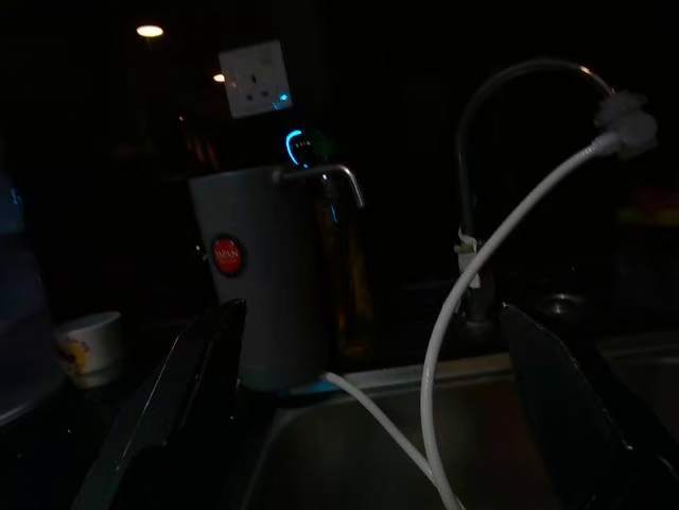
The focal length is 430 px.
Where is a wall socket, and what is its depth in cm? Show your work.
Location: (256, 79)
Opposite edges: (248, 47), (262, 111)
Apparent size = sqrt((262 - 248)**2 + (111 - 47)**2) = 66 px
Actual size ~ 7.9 cm
Distance from the camera = focal length * actual size / apparent size = 430 * 7.9 / 66 = 51.5 cm
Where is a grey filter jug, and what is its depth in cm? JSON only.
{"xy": [253, 211], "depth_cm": 42.8}
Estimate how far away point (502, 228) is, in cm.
40.2
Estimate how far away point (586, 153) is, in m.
0.39
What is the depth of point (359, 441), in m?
0.47
